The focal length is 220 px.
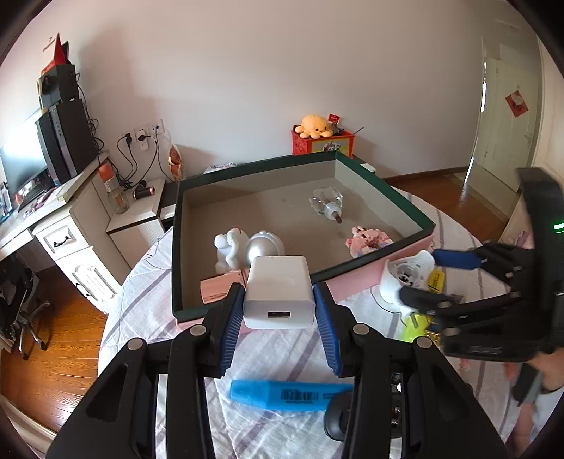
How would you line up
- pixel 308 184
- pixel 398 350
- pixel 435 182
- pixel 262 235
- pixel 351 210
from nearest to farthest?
1. pixel 398 350
2. pixel 262 235
3. pixel 351 210
4. pixel 308 184
5. pixel 435 182

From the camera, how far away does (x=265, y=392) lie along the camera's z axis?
135 mm

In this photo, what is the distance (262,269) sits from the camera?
123 mm

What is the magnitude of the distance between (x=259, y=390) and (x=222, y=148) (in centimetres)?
125.7

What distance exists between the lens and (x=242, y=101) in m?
1.053

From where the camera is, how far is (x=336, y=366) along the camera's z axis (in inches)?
2.61

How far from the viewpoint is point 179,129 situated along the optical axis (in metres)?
1.027

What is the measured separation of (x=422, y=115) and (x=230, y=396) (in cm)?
224.3

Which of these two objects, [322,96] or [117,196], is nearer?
[117,196]

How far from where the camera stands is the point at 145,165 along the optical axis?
1056 mm

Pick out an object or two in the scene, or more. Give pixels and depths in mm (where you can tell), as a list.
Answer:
- blue highlighter (282, 392): 135 mm
- white figurine (229, 251): 216 mm
- white USB charger block (279, 286): 110 mm
- silver dome (264, 244): 215 mm
- glass bottle (326, 203)
- pink brick model (368, 240): 237 mm

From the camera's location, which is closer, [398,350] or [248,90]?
[398,350]

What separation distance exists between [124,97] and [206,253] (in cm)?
117.0

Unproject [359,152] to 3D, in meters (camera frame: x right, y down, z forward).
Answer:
(0.630, -0.615, 1.507)

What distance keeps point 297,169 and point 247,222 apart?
0.138m

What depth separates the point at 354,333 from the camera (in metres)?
0.074

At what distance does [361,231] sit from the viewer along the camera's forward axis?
25.5cm

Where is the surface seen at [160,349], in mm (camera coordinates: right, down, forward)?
(-46, 46, 68)
